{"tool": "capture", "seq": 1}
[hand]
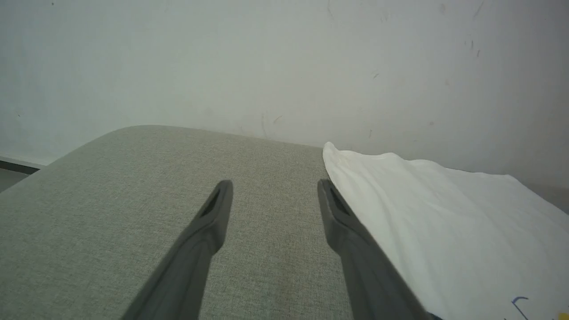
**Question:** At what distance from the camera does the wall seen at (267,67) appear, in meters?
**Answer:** Estimated at 0.493 meters.

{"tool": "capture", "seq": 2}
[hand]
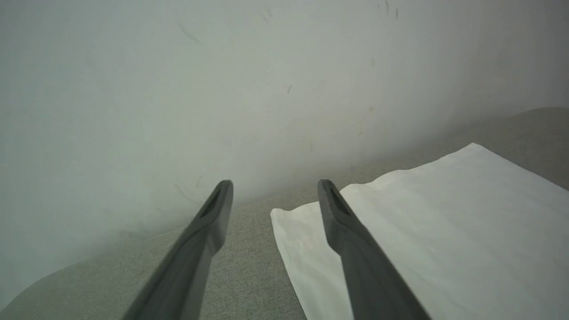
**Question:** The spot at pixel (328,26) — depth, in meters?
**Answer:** Around 0.301 meters.

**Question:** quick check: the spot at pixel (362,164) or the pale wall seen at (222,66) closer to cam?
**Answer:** Going with the pale wall seen at (222,66).

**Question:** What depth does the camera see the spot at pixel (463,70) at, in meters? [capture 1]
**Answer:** It's roughly 0.427 meters from the lens.

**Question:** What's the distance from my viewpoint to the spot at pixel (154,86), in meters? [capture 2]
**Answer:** 0.297 meters or so.

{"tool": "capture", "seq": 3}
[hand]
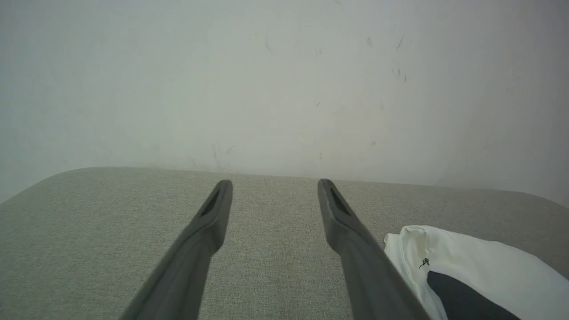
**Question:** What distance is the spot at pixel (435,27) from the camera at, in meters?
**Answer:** 0.422 meters or so.

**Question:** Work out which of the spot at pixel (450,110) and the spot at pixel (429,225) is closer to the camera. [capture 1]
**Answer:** the spot at pixel (429,225)

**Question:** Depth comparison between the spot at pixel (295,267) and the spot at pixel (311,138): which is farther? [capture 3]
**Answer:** The spot at pixel (311,138) sits farther back.

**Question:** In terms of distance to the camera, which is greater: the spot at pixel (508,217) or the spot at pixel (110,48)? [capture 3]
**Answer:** The spot at pixel (110,48) is farther.

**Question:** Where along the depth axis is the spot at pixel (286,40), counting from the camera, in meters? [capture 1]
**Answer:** It's 0.455 meters away.

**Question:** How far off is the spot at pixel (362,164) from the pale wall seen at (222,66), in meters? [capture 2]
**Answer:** They're about 0.353 meters apart.

